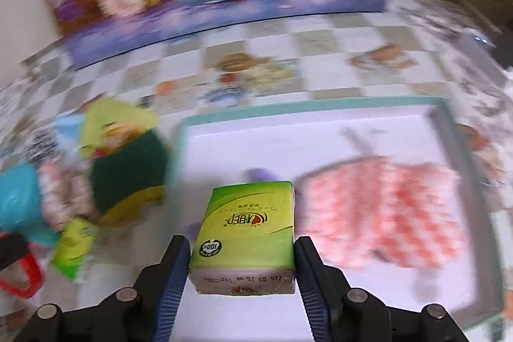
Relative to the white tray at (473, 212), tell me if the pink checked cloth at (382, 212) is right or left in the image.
left
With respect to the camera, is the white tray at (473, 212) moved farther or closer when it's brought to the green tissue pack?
closer
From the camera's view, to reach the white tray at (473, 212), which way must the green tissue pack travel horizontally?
right
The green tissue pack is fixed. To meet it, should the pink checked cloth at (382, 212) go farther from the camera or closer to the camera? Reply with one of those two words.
closer
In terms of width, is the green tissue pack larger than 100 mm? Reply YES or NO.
NO
